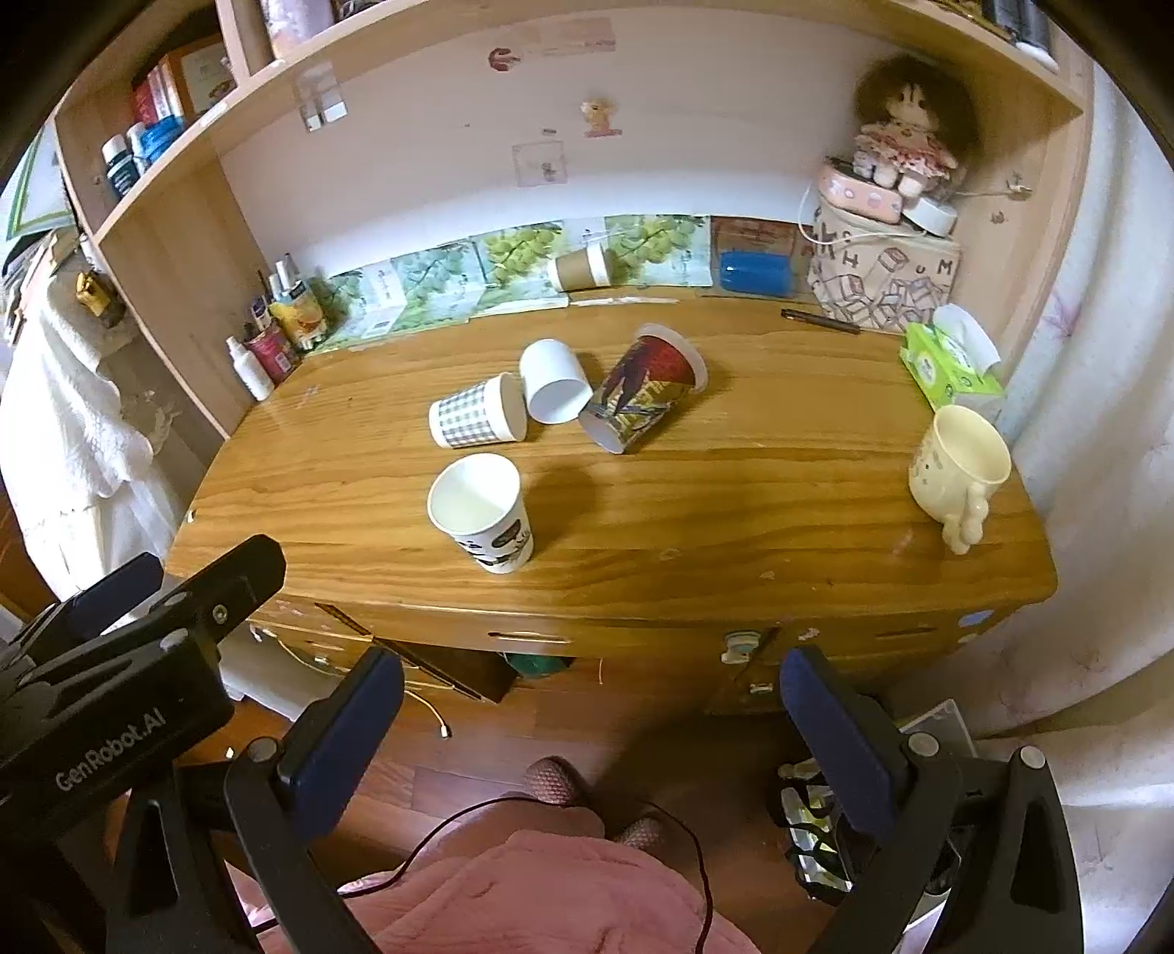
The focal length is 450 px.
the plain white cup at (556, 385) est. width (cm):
6.2
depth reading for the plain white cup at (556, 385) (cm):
43.2
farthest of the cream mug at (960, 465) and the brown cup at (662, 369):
brown cup
